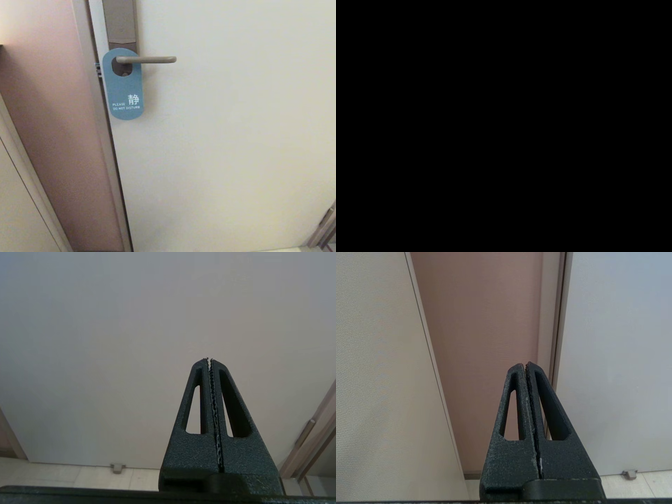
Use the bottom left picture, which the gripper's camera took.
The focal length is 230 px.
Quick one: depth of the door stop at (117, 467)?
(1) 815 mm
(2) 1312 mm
(1) 815 mm
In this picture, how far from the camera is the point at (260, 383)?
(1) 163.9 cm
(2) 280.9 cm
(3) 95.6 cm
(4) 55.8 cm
(4) 55.8 cm
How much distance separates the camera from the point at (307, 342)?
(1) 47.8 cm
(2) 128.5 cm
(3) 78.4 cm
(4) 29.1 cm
(1) 47.8 cm
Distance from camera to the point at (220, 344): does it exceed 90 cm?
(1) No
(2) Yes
(1) No
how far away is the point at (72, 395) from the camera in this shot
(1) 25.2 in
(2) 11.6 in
(1) 25.2 in
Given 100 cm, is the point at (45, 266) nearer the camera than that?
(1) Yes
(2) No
(1) Yes
